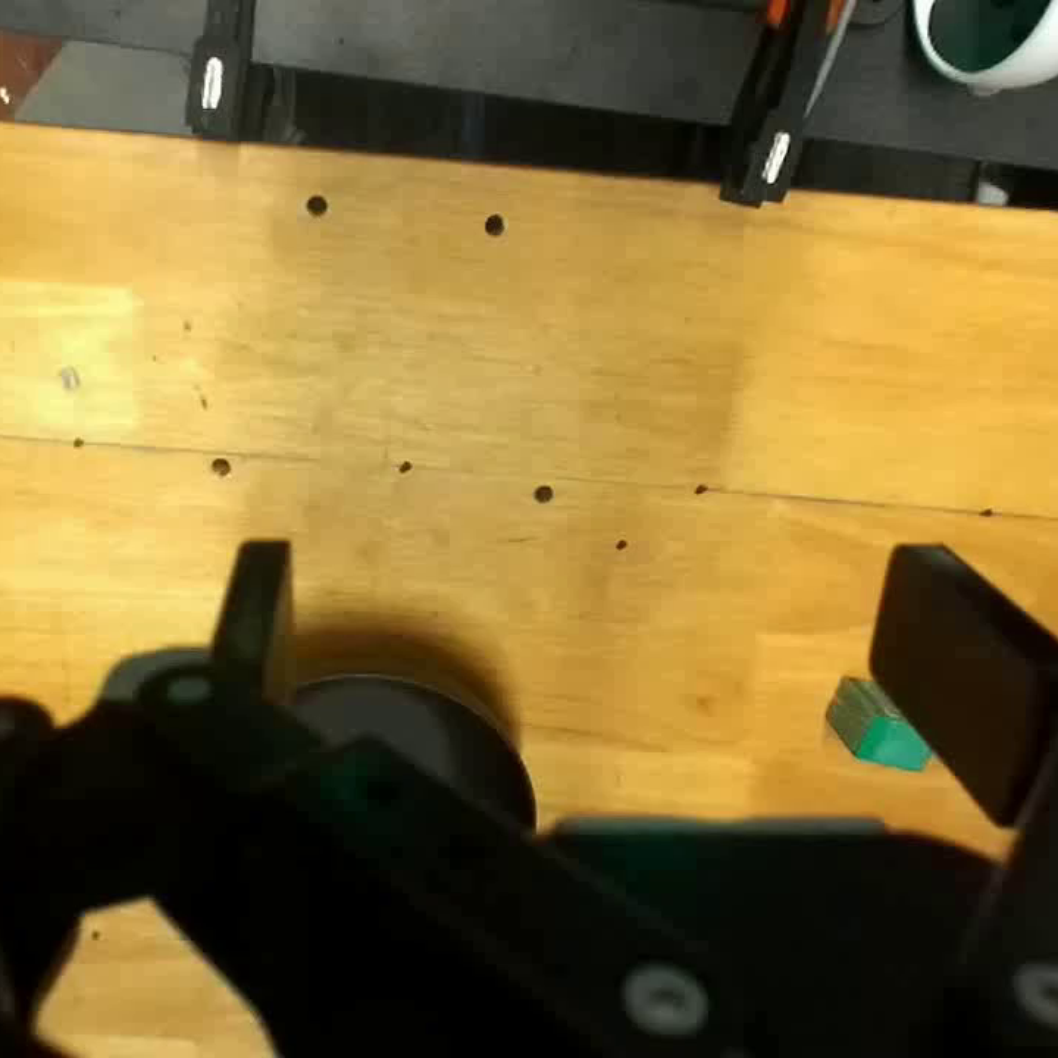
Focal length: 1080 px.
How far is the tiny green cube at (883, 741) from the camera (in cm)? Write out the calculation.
True span ≈ 5.7 cm
Endpoints: (838, 687), (909, 771)
Span in the image = sqrt((909 - 838)^2 + (771 - 687)^2) = 110 px
Depth = focal length * true span / span in the image = 1080 * 5.7 / 110 = 56.0 cm
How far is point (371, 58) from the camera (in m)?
0.479
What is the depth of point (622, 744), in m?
0.567
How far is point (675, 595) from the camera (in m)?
0.541
